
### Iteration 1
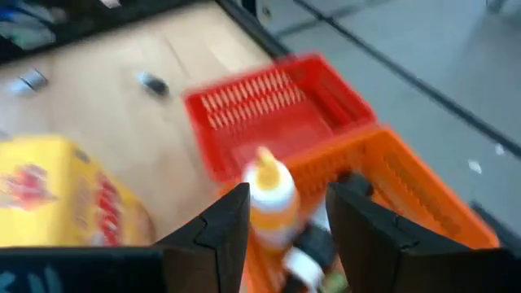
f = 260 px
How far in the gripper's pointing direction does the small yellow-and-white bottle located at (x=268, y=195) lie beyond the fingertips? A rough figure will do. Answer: 28 millimeters

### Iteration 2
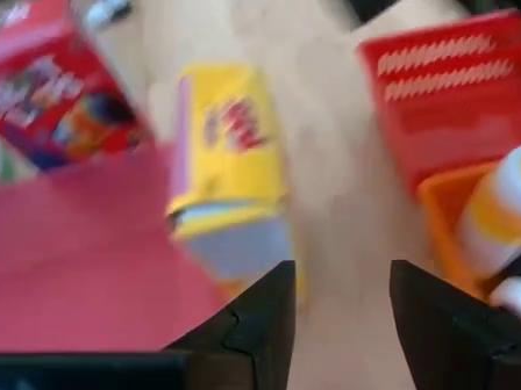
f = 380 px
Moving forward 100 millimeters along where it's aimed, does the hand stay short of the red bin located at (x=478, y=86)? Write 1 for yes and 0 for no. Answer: 1
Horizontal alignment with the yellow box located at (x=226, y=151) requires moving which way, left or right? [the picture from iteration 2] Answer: Left
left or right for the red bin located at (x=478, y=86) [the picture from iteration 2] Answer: Right
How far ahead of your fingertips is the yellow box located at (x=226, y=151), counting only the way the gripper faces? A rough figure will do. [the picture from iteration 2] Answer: 32 millimeters
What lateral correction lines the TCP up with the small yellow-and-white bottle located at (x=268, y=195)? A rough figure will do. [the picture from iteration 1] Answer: Left: 7 millimeters
